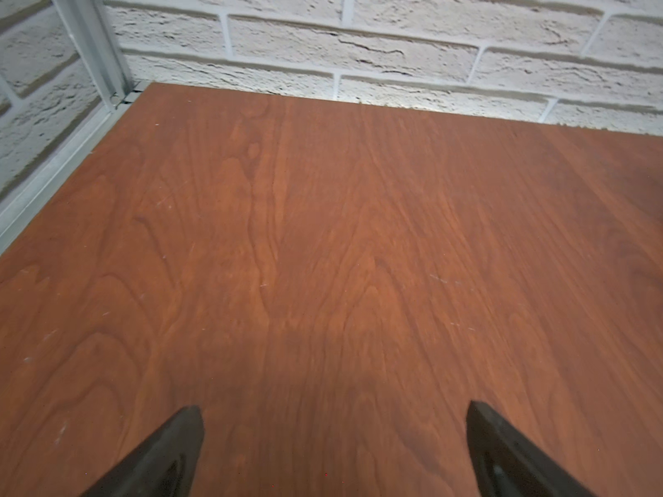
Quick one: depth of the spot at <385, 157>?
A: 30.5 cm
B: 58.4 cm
A
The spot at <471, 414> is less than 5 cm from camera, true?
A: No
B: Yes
A
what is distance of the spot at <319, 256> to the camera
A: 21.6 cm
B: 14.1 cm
A
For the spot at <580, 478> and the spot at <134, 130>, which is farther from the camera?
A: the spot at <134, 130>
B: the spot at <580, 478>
A
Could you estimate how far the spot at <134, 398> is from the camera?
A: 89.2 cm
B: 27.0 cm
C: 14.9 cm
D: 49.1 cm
C
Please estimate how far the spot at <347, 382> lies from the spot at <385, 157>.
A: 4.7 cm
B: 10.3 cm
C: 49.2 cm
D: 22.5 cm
D
